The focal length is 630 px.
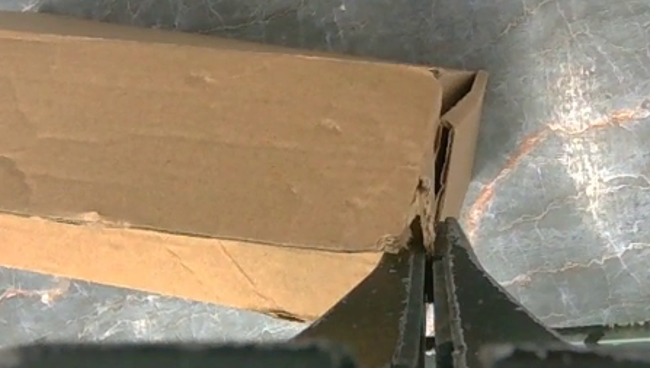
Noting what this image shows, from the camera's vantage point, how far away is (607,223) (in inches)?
12.68

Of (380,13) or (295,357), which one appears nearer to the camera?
(295,357)

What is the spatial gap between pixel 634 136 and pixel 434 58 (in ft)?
0.375

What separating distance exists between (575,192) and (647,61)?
0.258 feet

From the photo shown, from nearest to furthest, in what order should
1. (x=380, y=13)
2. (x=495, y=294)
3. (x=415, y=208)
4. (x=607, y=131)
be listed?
(x=495, y=294) < (x=415, y=208) < (x=607, y=131) < (x=380, y=13)

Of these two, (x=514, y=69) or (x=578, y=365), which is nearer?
(x=578, y=365)

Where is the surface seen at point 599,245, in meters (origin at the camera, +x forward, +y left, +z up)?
(0.326, -0.150, -0.034)

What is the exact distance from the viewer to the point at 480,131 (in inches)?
13.04

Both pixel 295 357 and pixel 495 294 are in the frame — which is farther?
pixel 495 294

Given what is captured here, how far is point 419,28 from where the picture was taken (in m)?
0.330

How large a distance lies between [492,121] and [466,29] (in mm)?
51

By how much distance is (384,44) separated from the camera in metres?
0.337

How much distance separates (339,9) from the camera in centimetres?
34.0

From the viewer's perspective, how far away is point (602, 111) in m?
0.310

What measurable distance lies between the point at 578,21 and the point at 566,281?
14.3 centimetres

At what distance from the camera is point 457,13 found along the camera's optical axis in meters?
0.322

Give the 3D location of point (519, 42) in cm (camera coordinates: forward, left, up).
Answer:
(31.5, -10.2, 7.4)

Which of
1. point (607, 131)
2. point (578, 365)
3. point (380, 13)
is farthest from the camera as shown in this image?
point (380, 13)

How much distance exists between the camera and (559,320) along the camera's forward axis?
0.342 m

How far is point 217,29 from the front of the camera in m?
0.364

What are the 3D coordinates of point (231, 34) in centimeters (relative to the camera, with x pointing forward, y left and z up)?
(36.1, 5.0, 8.4)

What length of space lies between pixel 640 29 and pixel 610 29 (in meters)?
0.015
